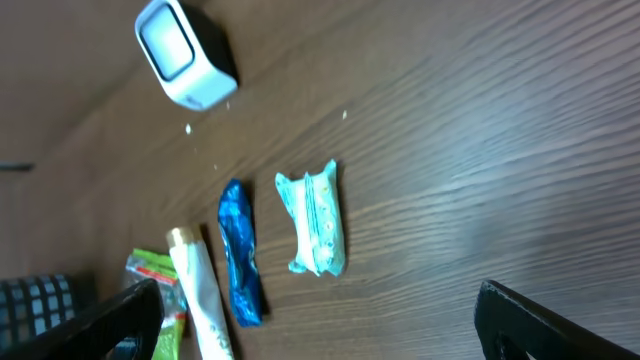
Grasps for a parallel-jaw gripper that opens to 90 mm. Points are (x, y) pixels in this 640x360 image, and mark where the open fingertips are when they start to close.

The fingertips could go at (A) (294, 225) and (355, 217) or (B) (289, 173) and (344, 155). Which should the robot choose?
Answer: A

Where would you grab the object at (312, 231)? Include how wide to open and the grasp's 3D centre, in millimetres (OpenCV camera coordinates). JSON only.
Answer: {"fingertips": [[291, 223], [352, 205]], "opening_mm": 82, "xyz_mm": [4, 40, 363]}

